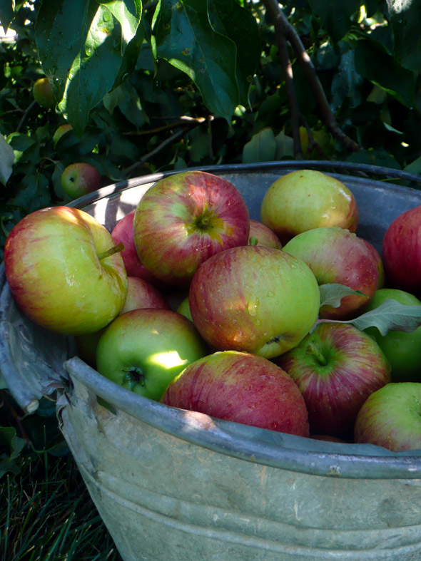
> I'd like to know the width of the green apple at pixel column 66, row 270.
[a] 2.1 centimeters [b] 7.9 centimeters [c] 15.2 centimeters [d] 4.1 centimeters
b
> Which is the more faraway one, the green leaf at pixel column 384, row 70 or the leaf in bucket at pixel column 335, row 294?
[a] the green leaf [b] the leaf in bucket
a
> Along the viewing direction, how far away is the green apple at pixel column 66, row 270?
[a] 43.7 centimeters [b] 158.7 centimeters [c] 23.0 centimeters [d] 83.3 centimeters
a
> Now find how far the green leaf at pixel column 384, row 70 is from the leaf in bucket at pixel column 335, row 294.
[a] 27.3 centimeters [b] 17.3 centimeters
a
